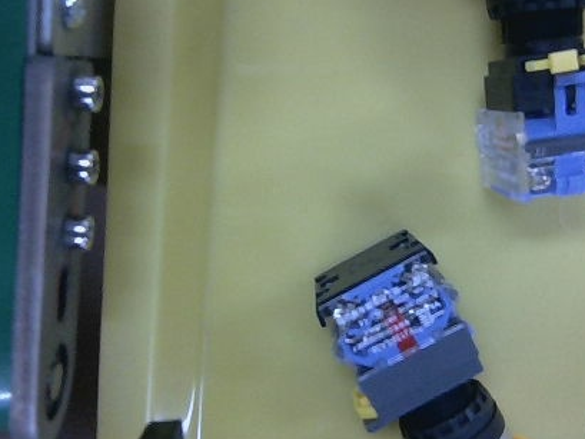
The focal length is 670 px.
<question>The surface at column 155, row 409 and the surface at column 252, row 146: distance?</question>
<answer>Between the surface at column 155, row 409 and the surface at column 252, row 146, the distance is 3.1 in.</answer>
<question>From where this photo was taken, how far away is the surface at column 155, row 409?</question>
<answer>Relative to the camera, the surface at column 155, row 409 sits at a depth of 7.3 in.</answer>
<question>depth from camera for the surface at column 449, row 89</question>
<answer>In camera coordinates, the surface at column 449, row 89 has a depth of 7.6 in.</answer>
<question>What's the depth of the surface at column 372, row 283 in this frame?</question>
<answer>The scene depth at the surface at column 372, row 283 is 6.9 in.</answer>
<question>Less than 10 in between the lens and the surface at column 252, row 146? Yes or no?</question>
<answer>Yes</answer>
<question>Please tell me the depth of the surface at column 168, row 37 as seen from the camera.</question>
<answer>The surface at column 168, row 37 sits 6.4 in from the camera.</answer>
